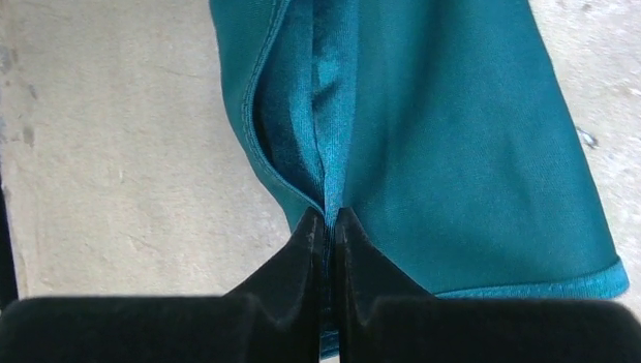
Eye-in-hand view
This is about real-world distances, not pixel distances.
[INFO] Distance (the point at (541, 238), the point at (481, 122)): 4 centimeters
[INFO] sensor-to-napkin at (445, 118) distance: 15 centimeters
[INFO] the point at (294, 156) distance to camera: 15 centimeters
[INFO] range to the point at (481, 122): 15 centimeters
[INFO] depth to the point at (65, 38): 19 centimeters
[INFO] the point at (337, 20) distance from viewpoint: 15 centimeters
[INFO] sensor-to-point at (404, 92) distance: 15 centimeters
